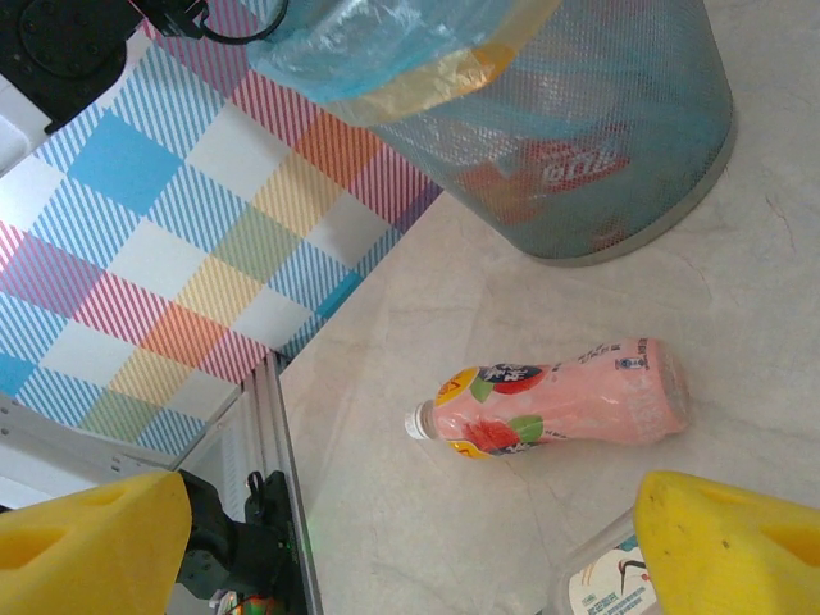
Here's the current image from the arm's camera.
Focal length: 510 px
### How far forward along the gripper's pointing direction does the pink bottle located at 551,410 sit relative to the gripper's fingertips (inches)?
7.7 in.

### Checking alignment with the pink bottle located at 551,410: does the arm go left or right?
Right.

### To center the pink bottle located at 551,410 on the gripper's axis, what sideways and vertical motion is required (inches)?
Right by 3.6 in, down by 5.1 in.

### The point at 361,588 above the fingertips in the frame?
No.

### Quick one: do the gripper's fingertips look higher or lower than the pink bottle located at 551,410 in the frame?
Lower.

